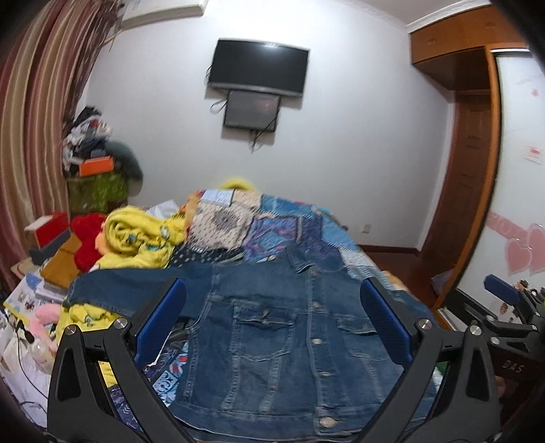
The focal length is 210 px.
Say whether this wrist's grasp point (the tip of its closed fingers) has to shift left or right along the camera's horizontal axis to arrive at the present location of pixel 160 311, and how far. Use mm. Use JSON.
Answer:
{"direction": "left", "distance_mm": 53}

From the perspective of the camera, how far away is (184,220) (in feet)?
2.31

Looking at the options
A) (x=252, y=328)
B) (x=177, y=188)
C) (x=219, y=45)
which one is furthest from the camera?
(x=177, y=188)

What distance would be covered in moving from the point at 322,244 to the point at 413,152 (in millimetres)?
1619

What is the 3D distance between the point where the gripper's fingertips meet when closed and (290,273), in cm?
40.2

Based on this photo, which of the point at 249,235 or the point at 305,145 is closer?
the point at 249,235

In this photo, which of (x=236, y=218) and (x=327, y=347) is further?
(x=236, y=218)

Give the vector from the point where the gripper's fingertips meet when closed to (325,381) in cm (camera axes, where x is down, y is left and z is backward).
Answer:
(19.7, -7.4, -9.7)

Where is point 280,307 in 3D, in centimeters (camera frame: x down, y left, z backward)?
(18.8, -1.5, -42.0)

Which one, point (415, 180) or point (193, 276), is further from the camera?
point (415, 180)

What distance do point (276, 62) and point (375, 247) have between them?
6.375ft

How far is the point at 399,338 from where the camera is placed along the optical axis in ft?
0.21

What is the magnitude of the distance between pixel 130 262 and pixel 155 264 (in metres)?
0.08

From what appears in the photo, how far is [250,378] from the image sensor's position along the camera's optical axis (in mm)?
252

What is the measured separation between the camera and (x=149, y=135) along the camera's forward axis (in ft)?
4.59

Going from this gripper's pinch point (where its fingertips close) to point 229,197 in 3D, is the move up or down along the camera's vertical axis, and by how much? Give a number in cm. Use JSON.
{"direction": "up", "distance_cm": 12.8}

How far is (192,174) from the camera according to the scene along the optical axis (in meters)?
1.57

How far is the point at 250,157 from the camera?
5.168 feet

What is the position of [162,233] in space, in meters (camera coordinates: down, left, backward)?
(0.041, 0.338, -0.574)

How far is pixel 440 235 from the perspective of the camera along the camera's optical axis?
169.2 cm

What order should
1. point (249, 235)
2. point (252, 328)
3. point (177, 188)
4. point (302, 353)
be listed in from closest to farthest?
point (302, 353), point (252, 328), point (249, 235), point (177, 188)

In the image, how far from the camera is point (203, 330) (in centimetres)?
35.2

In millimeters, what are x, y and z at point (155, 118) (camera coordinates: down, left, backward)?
(-817, 957, -1357)

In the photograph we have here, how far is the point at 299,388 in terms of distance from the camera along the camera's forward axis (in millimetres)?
225

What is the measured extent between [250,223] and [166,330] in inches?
29.18

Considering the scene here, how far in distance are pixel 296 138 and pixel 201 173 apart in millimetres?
804

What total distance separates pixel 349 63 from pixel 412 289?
6.512 feet
